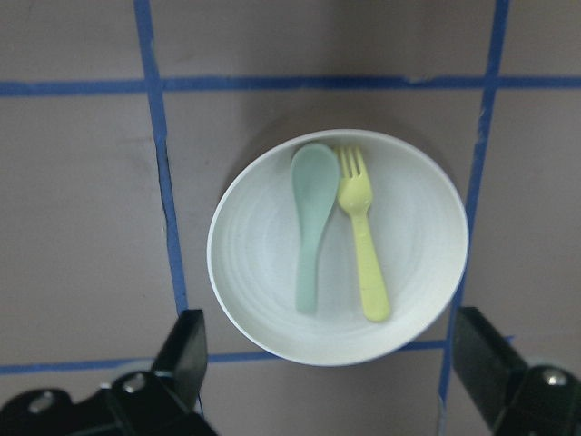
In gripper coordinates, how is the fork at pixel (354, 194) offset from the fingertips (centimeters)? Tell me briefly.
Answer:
2.6cm right, 2.3cm up and 15.9cm forward from the fingertips.
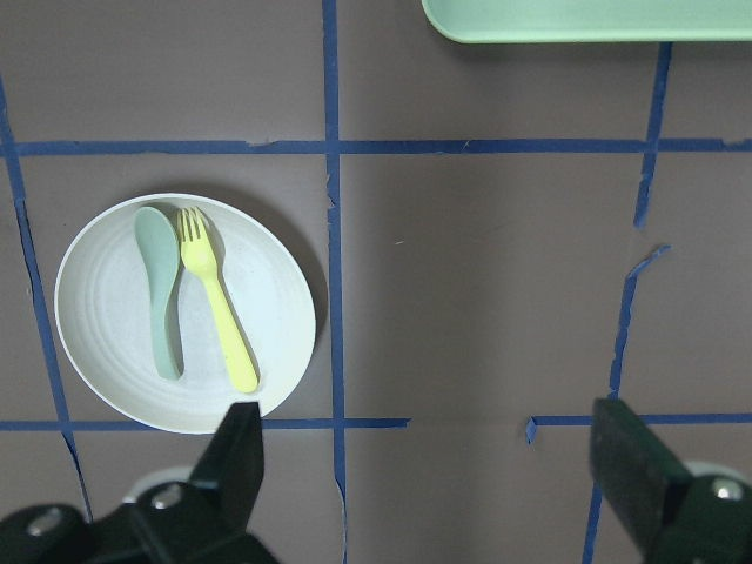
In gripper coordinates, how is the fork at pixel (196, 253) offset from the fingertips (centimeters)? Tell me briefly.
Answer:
15.8cm left, 0.6cm up and 25.3cm forward from the fingertips.
